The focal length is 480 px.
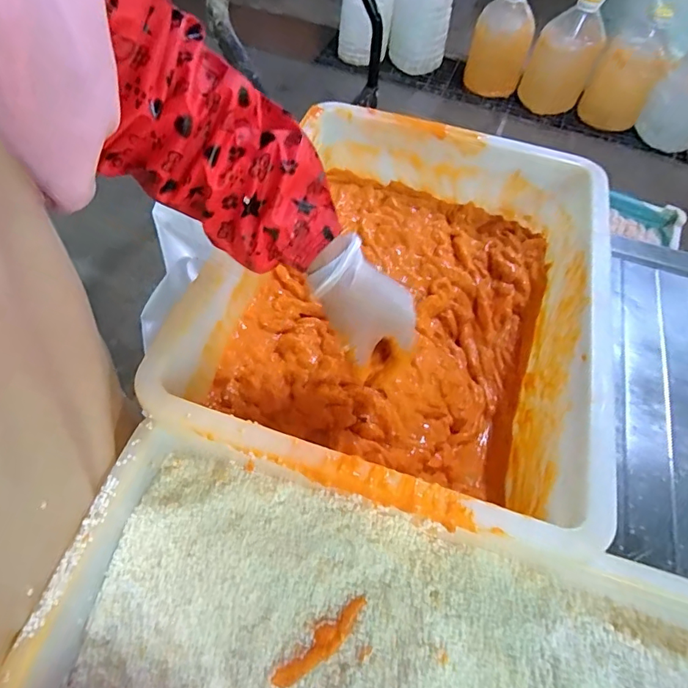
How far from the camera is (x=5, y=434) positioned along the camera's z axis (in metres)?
0.216

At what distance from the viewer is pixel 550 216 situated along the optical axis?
0.667 metres

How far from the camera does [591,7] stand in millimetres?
2113

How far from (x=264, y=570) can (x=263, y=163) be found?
0.317m

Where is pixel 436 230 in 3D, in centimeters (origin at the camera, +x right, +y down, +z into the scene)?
(12.1, -15.1, 64.8)

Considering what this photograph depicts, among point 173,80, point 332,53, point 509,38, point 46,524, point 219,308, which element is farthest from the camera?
point 332,53

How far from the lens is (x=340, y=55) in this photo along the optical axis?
8.195 ft

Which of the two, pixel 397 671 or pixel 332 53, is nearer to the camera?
pixel 397 671

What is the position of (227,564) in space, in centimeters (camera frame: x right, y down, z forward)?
(-9.5, 17.8, 38.0)

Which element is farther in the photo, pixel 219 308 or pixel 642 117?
pixel 642 117

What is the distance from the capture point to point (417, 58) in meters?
2.423

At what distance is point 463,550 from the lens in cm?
38.9

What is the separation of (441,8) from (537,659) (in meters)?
2.618

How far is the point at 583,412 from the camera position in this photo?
41.8 centimetres

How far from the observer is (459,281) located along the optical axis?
0.617m

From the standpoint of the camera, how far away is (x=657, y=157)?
2414 mm

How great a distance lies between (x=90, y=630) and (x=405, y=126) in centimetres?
64.4

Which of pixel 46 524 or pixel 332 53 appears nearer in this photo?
pixel 46 524

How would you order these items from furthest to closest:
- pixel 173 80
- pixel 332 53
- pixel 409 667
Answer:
pixel 332 53
pixel 409 667
pixel 173 80

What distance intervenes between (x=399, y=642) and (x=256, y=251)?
31.5 cm

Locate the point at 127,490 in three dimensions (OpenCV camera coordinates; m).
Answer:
(-0.173, 0.117, 0.367)

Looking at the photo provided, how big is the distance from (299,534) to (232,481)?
70 millimetres

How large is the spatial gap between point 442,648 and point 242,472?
0.198 metres
